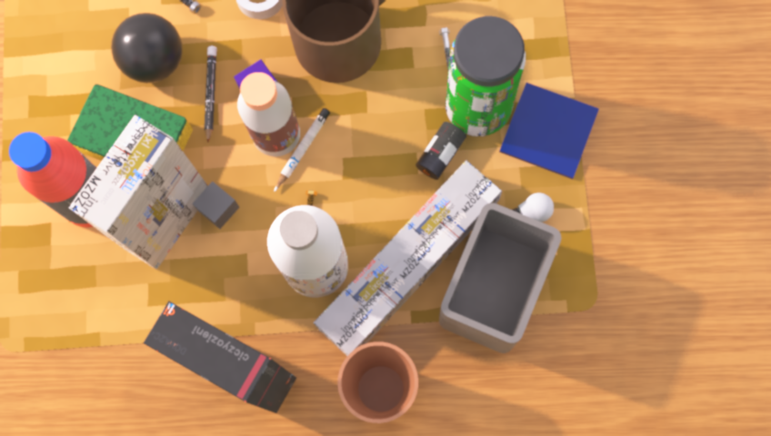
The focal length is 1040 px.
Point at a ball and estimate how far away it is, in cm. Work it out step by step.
Location: (146, 47)
Edges: (131, 16), (162, 79)
Span in pixels = √((162 - 131)² + (79 - 16)²) = 70 px
True span ≈ 6.4 cm
Distance from the camera = focal length × true span / span in pixels = 1040 × 6.4 / 70 = 95.1 cm
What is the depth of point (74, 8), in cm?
104.3
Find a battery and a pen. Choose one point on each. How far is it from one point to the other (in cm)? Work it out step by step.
Battery: pixel (441, 150), depth ≈ 97.2 cm
Pen: pixel (303, 146), depth ≈ 99.4 cm
Offset in the image plane ≈ 13.1 cm
Depth offset = 99.4 - 97.2 = 2.2 cm
Total distance = √(offset in the image plane² + depth offset²) = √(13.1² + 2.2²) = 13.3 cm
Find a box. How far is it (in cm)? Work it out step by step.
Location: (407, 260)
Edges: (332, 341), (486, 177)
Span in pixels = √((486 - 332)² + (341 - 177)²) = 225 px
True span ≈ 20.4 cm
Distance from the camera = focal length × true span / span in pixels = 1040 × 20.4 / 225 = 94.3 cm
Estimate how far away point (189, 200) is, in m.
0.954
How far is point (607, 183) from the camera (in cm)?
98.9
